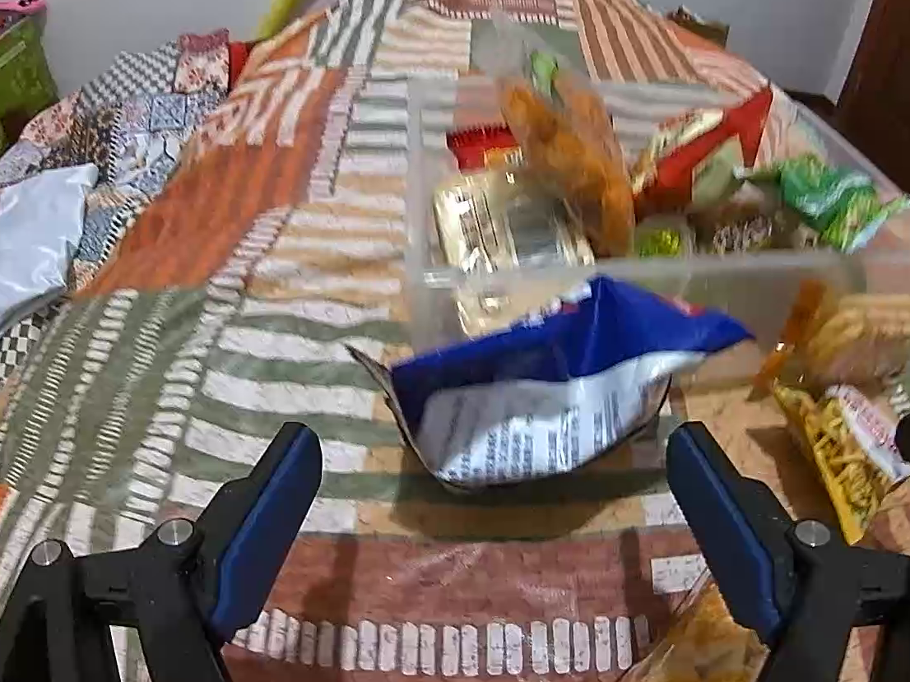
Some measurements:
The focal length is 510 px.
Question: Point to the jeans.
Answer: I can't find the jeans in this picture.

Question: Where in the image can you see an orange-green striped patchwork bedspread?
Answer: x=207, y=274

